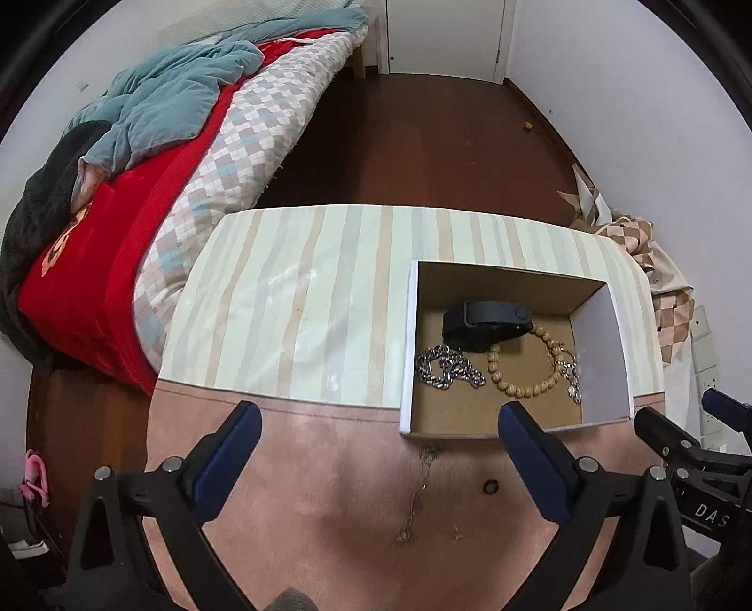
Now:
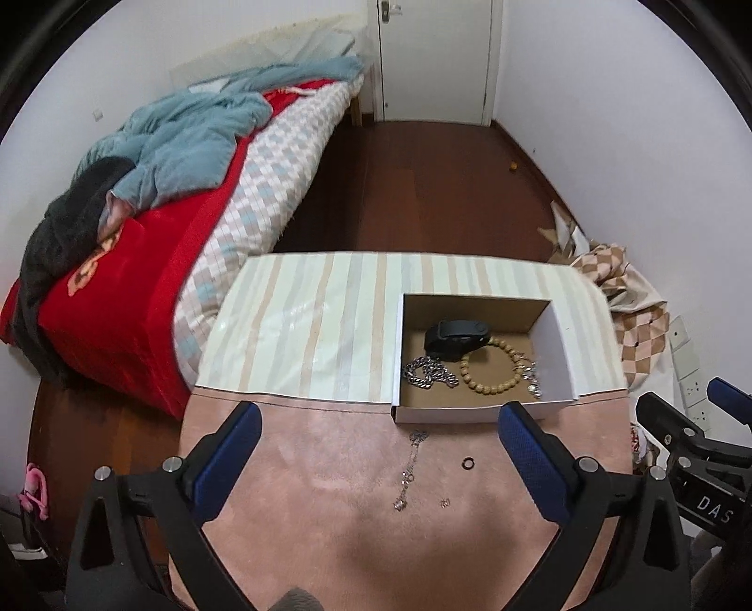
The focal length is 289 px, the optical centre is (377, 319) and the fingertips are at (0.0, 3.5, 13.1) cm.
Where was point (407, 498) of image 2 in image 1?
[413, 529]
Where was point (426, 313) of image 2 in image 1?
[444, 288]
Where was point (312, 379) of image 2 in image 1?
[293, 373]
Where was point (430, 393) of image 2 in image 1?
[448, 395]
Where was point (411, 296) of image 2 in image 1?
[426, 264]
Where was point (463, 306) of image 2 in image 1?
[491, 279]
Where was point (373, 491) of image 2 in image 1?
[371, 520]
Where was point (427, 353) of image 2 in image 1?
[445, 341]
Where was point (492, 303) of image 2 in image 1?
[531, 279]
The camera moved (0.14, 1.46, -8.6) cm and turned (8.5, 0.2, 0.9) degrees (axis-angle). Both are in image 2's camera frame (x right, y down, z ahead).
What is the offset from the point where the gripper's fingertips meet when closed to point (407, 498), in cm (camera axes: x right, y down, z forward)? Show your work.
Same point in image 1: (413, 529)
Lens distortion: too large to triangulate
Depth ≈ 24.2 cm
Right of the camera ≈ 2.8 cm
Down from the camera ≈ 17.6 cm
From the fingertips = (right, down, depth) - fingertips = (2.8, 17.6, 24.2) - (0.0, 3.5, 13.1) = (2.8, 14.1, 11.1) cm
Between the fingers? no
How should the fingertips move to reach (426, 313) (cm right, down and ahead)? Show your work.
Same point in image 1: (444, 288)
Lens distortion: too large to triangulate
Depth ≈ 31.3 cm
Right of the camera = (x - centre x) * depth / focal length = (426 - 377) * 31.3 / 289 = 5.3 cm
Down from the camera = (y - centre y) * depth / focal length = (313 - 319) * 31.3 / 289 = -0.6 cm
From the fingertips = (right, down, depth) - fingertips = (5.3, -0.6, 31.3) - (0.0, 3.5, 13.1) = (5.3, -4.1, 18.2) cm
Between the fingers? no
